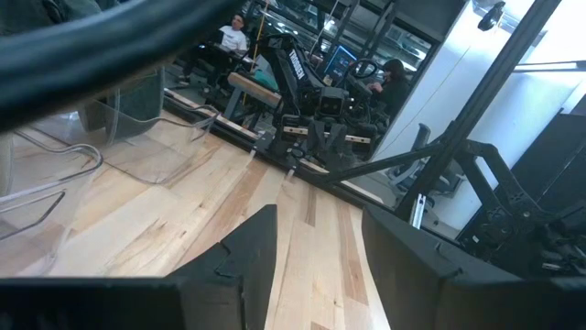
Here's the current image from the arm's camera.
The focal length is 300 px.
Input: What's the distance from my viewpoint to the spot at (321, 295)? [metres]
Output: About 0.397 metres
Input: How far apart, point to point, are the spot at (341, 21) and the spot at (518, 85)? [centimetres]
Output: About 184.7 centimetres
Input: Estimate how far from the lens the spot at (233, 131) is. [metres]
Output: About 0.805 metres
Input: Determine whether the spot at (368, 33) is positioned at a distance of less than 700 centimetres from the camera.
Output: Yes
